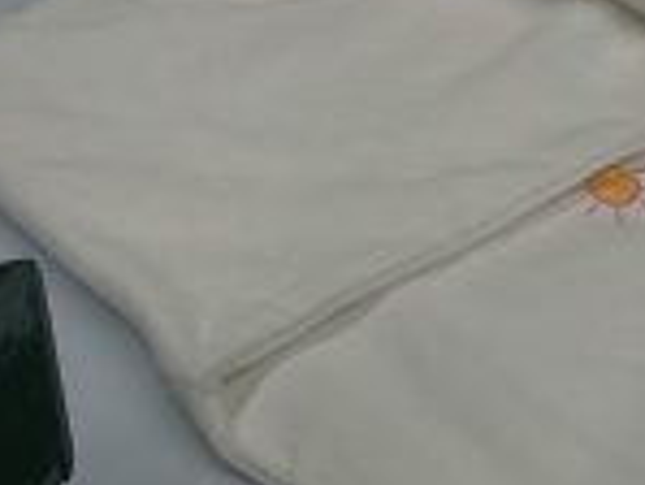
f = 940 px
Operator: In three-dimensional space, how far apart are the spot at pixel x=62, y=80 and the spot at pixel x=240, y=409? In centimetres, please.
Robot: 10.3 cm.
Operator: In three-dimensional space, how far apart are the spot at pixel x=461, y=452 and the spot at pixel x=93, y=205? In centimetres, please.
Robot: 9.9 cm.
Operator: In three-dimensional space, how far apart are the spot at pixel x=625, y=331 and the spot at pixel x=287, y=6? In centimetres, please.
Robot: 13.6 cm.
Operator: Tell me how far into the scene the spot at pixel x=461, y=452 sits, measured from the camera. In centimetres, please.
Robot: 18.1 cm.
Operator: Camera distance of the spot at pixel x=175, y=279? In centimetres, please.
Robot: 20.5 cm.
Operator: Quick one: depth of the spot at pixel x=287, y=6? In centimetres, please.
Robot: 27.6 cm.
